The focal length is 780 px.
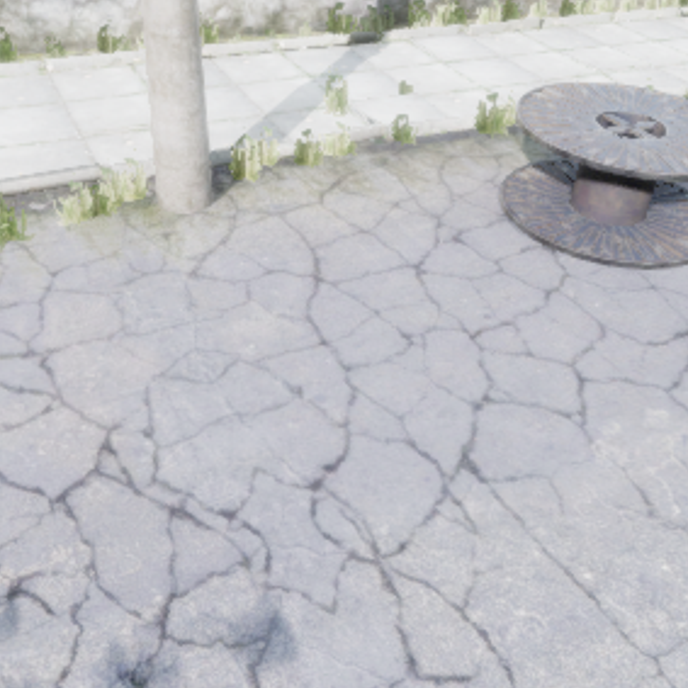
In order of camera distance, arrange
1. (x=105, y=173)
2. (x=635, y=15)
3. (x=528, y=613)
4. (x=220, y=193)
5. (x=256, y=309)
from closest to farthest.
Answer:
(x=528, y=613) → (x=256, y=309) → (x=105, y=173) → (x=220, y=193) → (x=635, y=15)

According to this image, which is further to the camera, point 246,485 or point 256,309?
point 256,309

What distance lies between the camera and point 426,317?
591 cm

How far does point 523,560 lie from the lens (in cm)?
419

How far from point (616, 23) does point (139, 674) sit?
41.7ft

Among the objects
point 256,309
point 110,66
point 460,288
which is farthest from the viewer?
point 110,66

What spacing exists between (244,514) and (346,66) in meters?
7.51

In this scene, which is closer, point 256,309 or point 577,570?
point 577,570

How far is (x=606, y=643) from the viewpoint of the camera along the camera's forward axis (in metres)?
3.83

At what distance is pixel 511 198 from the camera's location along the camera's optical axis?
24.3 feet

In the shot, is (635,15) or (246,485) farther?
(635,15)

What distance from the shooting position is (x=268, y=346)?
5535 mm

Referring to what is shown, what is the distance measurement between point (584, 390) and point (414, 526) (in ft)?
5.76

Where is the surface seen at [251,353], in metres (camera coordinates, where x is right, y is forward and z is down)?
(-0.63, 5.46, 0.07)

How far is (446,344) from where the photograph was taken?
18.6 ft

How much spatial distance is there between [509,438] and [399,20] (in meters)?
8.90

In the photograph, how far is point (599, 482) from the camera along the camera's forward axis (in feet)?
15.3

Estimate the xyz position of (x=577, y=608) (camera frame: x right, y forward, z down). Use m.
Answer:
(1.21, 3.97, 1.36)

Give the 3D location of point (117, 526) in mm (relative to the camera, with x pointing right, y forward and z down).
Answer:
(-1206, 4260, 981)

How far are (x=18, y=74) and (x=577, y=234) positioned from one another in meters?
6.74

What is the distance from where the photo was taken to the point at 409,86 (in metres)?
9.44

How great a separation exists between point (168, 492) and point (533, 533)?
207 centimetres

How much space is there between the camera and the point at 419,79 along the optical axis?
1005 centimetres
